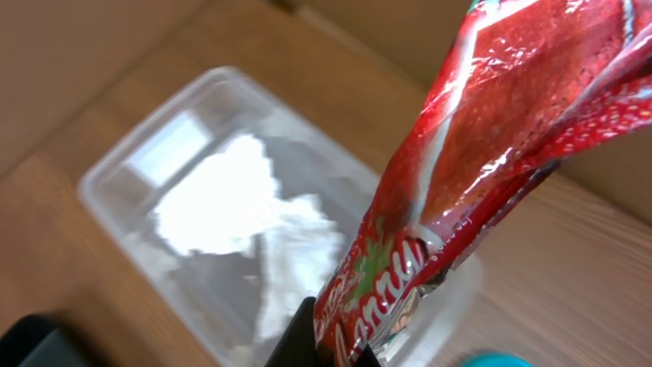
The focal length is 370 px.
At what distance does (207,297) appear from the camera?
0.381m

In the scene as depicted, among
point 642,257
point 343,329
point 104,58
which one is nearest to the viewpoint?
point 343,329

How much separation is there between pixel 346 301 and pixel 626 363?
401mm

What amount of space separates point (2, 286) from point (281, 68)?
421 mm

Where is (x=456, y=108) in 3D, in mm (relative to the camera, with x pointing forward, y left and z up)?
(66, -23, 13)

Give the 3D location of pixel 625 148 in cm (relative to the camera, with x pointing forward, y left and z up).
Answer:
(32.2, -26.4, 3.0)

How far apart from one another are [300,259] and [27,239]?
33.4 cm

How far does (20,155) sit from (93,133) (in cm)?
9.4

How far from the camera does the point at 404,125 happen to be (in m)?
0.454

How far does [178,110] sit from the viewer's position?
0.373 m

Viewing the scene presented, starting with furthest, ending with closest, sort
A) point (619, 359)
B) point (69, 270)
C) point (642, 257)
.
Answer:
point (69, 270), point (642, 257), point (619, 359)

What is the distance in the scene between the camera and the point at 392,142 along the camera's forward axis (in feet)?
1.461

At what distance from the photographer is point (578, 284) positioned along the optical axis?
1.193 ft

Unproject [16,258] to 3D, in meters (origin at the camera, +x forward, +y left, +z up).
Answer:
(0.424, 0.362, -0.088)

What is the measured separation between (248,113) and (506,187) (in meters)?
0.420

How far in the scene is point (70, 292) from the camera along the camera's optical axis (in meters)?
0.402

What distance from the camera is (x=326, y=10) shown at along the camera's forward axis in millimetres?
492

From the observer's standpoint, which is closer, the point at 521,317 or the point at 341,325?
the point at 341,325

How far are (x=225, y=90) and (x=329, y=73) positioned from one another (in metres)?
0.158

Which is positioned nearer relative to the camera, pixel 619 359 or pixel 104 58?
pixel 619 359

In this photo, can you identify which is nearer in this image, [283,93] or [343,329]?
[343,329]

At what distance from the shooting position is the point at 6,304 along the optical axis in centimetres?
40.3

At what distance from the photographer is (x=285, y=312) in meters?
0.361
